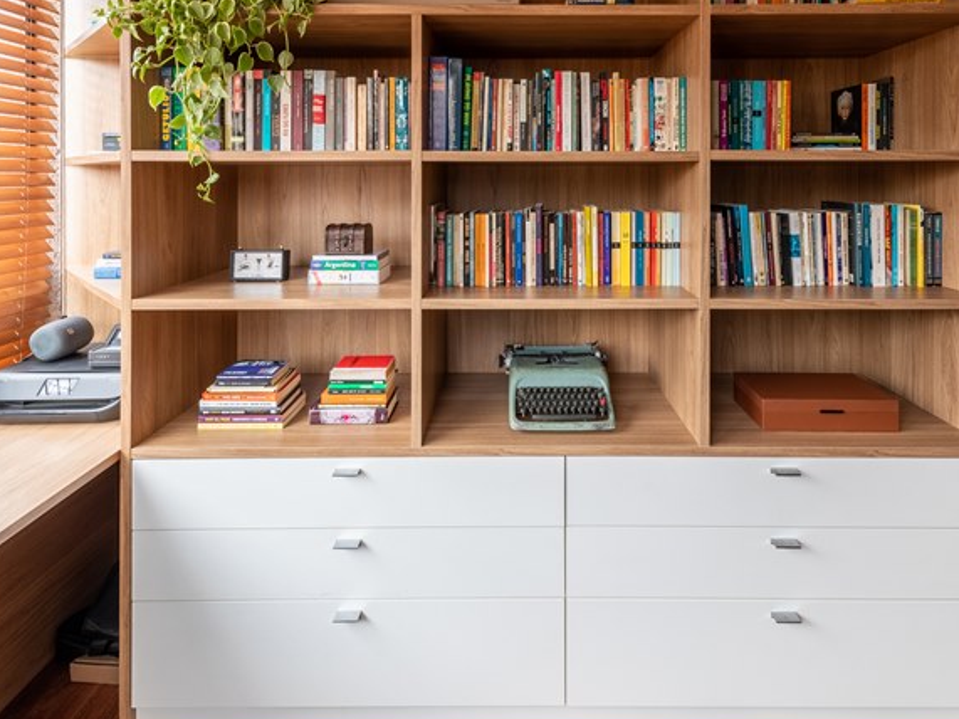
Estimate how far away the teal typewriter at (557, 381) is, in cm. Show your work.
Opposite edges: (507, 387), (610, 387)
Actual span: about 26.2 cm
Span in pixels = 610 - 507 = 103 px
Focal length: about 790 px
Distance from the camera = focal length * actual span / span in pixels = 790 * 26.2 / 103 = 201.0 cm
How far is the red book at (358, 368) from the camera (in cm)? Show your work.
Opposite edges: (331, 368), (395, 368)
Actual span: about 17.2 cm
Span in pixels = 395 - 331 = 64 px
Distance from the camera = focal length * actual span / span in pixels = 790 * 17.2 / 64 = 212.3 cm
